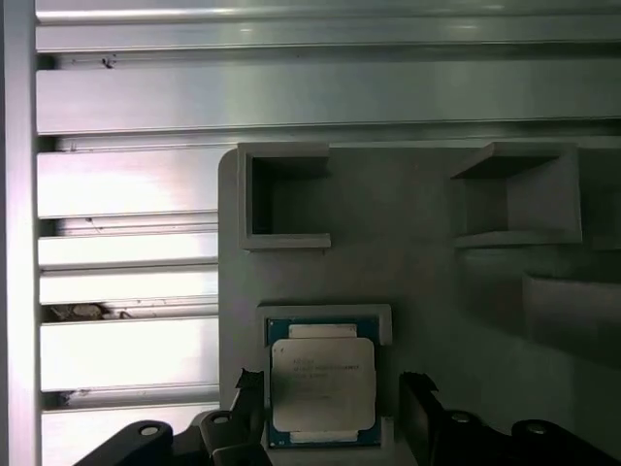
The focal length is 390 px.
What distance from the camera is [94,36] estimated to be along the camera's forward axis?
0.18 m

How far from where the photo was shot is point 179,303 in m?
0.18

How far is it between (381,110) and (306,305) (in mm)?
100

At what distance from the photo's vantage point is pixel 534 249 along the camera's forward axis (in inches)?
7.06

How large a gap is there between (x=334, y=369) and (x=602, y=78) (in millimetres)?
194

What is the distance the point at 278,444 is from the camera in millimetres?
160

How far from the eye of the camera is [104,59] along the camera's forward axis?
185mm

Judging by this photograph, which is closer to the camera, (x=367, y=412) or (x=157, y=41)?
(x=367, y=412)

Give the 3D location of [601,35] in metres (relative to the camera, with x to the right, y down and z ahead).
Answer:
(0.147, -0.102, 0.192)

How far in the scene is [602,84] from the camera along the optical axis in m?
0.19

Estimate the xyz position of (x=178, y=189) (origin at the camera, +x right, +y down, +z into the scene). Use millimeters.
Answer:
(-61, -23, 180)

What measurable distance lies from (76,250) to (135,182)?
4.2cm

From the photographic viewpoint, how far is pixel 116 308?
18.0cm

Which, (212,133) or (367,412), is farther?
(212,133)

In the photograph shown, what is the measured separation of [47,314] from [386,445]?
0.17 meters

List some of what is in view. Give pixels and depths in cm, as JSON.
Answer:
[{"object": "flat grey moulded fixture plate", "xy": [427, 321], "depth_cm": 17.6}]

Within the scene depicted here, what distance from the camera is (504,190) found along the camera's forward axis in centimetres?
17.9
